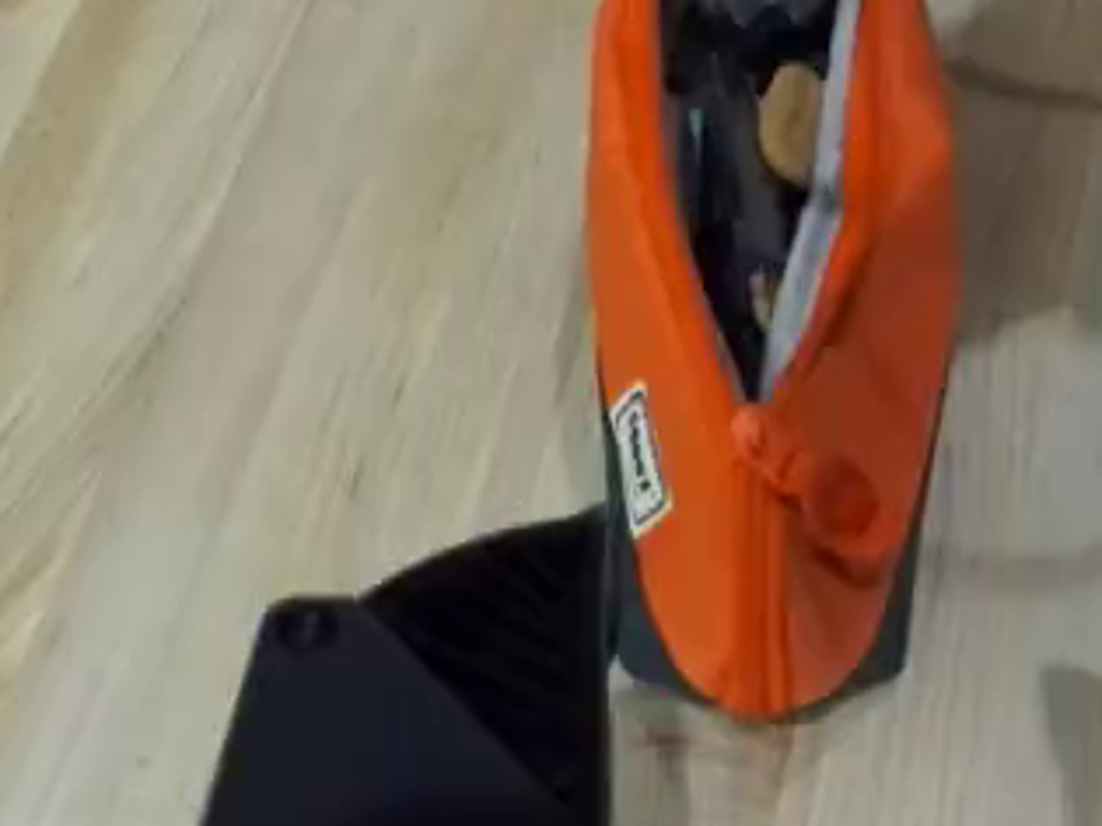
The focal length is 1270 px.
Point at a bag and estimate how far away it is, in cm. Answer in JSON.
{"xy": [767, 148], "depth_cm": 36.6}
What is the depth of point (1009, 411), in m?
0.368
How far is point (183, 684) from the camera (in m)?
0.379
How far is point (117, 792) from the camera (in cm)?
37.1
